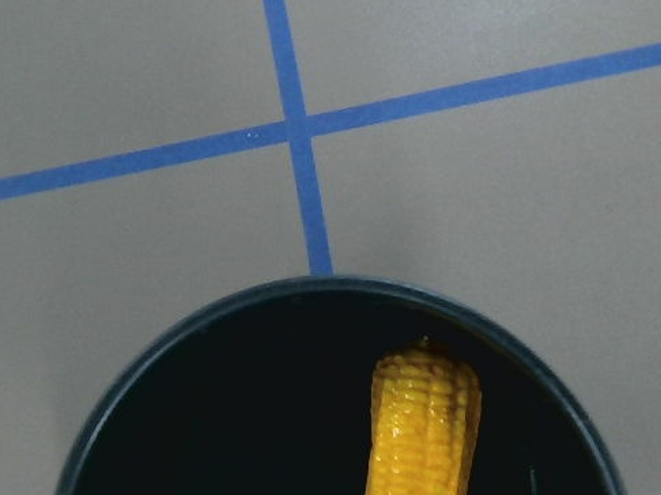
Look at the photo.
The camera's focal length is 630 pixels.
Estimate the camera's range to the surface at 444,201. Measure in centimeters. Number only.

27.6

Which is farther away in this picture, the surface at 465,378 or the surface at 305,64?

surface at 305,64

From the camera, how far is the surface at 642,155 in centimeters? Number only.

27.0

